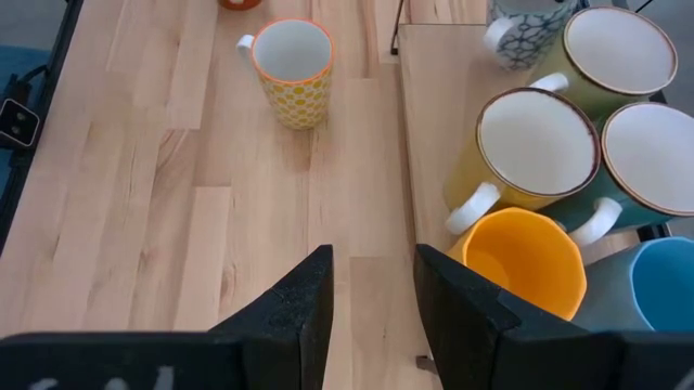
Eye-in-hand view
- to reach the orange mug near (526, 260) do the jaws go right? (yes/no)
- Yes.
- What is the projected distance from the fingertips to the orange mug near (526, 260) along the approach direction, in inches?
- 6.7 in.
- Up or down in the image to point at the orange mug near (526, 260)?
- Down.
